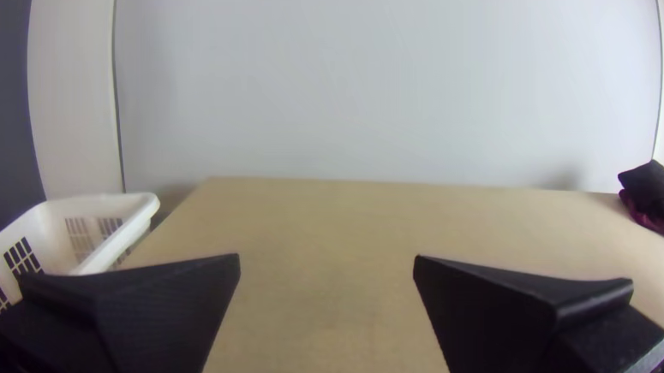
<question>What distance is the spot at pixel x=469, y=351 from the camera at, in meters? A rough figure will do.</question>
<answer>I'd estimate 0.07 m.</answer>
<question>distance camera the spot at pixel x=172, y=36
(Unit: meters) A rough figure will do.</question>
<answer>Around 0.55 m.</answer>
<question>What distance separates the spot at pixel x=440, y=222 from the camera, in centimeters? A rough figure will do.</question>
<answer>Around 39 cm.</answer>
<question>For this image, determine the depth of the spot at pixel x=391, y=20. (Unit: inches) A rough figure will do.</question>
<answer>Looks like 21 in.</answer>
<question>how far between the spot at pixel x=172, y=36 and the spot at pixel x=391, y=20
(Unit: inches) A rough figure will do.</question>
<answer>It's about 20 in.</answer>
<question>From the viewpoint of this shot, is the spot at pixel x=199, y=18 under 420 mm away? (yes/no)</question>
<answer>no</answer>
